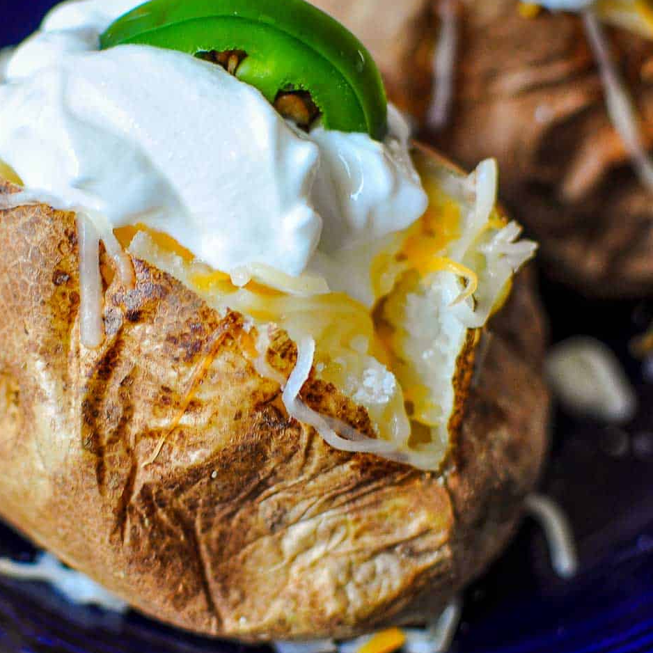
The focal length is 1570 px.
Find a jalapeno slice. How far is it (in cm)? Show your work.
Location: (265, 46)
Edges: (143, 4), (383, 89)
Span in the image = √((383 - 143)² + (89 - 4)²) = 255 px
Real span ≈ 3.5 cm
Distance from the camera = focal length × real span / span in the image = 1570 × 3.5 / 255 = 21.5 cm
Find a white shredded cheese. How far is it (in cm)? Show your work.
Location: (330, 423)
Edges: (289, 375), (422, 466)
Span in the image = √((422 - 289)² + (466 - 375)²) = 161 px
Real span ≈ 2.2 cm
Distance from the camera = focal length × real span / span in the image = 1570 × 2.2 / 161 = 21.5 cm
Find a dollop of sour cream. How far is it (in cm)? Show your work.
Location: (190, 150)
Edges: (1, 82), (404, 228)
Span in the image = √((404 - 1)² + (228 - 82)²) = 429 px
Real span ≈ 5.7 cm
Distance from the camera = focal length × real span / span in the image = 1570 × 5.7 / 429 = 20.9 cm
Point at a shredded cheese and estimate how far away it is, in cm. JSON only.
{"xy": [446, 44], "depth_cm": 28.3}
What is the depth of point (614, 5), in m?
0.282
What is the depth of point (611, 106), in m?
0.283
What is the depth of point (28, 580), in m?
0.254
